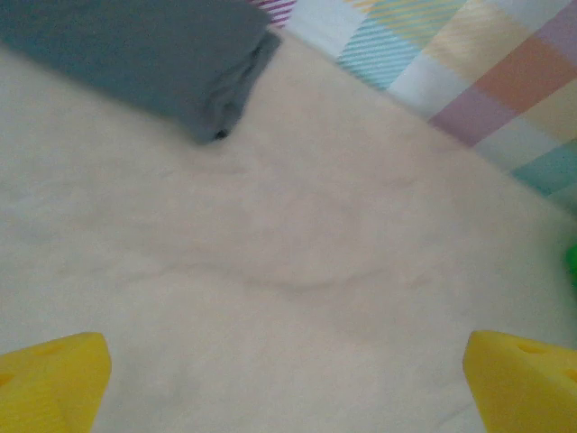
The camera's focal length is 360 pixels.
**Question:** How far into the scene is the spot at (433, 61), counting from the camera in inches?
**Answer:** 18.6

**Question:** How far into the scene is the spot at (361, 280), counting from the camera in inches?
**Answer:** 15.6

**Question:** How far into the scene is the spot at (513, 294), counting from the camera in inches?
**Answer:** 18.8

